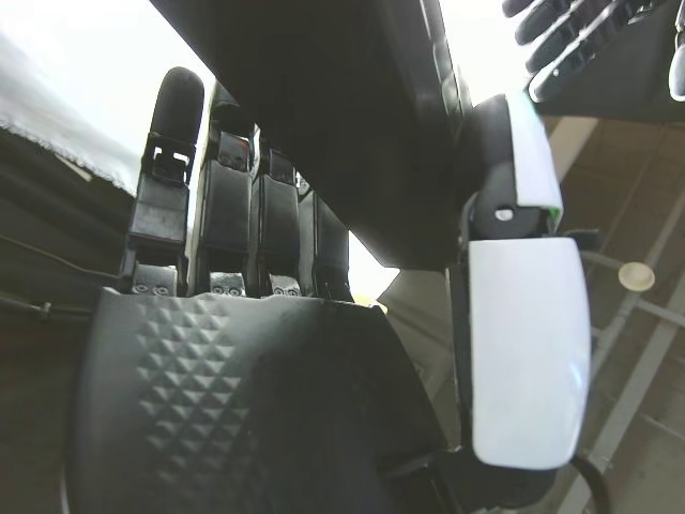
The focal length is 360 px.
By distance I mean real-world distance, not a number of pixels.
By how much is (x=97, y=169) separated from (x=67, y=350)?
0.287 metres

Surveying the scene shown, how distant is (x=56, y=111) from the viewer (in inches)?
12.09

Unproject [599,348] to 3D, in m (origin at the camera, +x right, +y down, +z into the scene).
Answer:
(1.426, 0.381, 2.033)

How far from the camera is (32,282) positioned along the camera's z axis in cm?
49.0

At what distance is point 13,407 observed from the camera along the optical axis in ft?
1.358

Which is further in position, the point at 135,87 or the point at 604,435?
the point at 604,435

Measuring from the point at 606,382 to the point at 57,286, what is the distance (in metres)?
2.629

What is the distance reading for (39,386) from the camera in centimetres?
44.9

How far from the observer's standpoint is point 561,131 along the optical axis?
2395 millimetres

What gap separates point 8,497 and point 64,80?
44.4 centimetres

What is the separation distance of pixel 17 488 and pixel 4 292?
236mm

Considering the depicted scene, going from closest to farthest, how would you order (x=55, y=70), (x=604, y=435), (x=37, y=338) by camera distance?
(x=55, y=70), (x=37, y=338), (x=604, y=435)

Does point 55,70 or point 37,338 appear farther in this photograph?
point 37,338

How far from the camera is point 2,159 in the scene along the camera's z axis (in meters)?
0.493

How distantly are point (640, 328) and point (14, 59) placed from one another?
283.6 cm

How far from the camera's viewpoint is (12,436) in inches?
15.86

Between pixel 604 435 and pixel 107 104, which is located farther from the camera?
pixel 604 435

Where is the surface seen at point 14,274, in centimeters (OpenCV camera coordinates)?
(-46.5, -1.1, 47.1)

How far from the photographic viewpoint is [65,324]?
49.9 cm

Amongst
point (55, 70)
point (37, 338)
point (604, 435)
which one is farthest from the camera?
point (604, 435)

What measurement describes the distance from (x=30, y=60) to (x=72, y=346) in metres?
0.387

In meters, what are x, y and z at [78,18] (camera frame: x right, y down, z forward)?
(-0.222, -0.214, 0.275)

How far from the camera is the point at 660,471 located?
7.130ft
